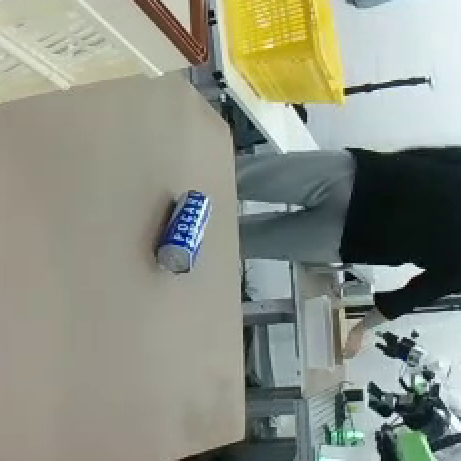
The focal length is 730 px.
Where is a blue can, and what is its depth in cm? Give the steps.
Pixel: (183, 237)
Edge pixels: (171, 271), (197, 191)
Apparent span = √((197 - 171)² + (271 - 191)²) = 84 px
Real span ≈ 12.3 cm
Distance from the camera = focal length × real span / apparent span = 730 × 12.3 / 84 = 106.9 cm
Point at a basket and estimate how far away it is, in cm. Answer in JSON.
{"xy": [281, 27], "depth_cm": 147.1}
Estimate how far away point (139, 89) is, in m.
0.971
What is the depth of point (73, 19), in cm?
46.0
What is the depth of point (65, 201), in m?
0.754
